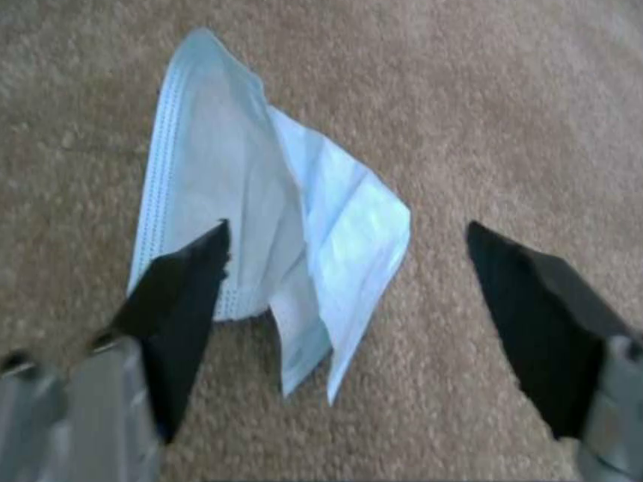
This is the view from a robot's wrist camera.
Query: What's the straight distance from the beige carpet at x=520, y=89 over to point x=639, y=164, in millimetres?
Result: About 180 mm apart.
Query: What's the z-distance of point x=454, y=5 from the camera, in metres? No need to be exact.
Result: 0.34 m.
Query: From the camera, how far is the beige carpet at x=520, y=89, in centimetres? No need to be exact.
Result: About 33 cm from the camera.
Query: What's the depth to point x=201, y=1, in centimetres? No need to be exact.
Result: Roughly 21 cm from the viewpoint.
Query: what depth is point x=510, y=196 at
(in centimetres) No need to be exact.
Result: The camera is 26 cm from point x=510, y=196.
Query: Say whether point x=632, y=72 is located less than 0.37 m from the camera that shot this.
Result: Nope.
